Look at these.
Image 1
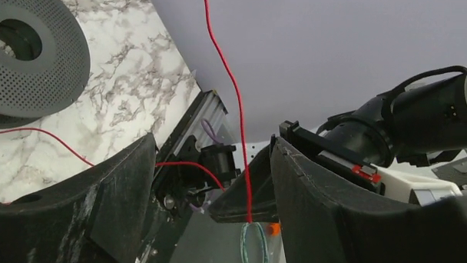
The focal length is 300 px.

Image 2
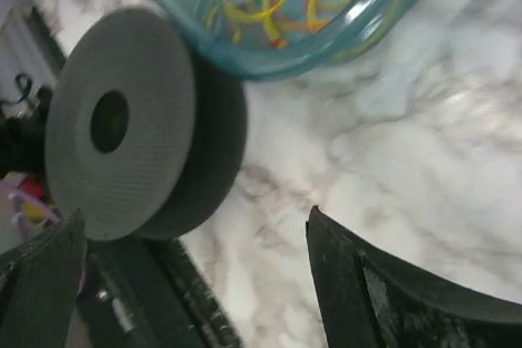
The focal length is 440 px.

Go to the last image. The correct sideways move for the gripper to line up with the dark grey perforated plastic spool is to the left.
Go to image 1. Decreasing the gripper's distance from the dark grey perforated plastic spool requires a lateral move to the left.
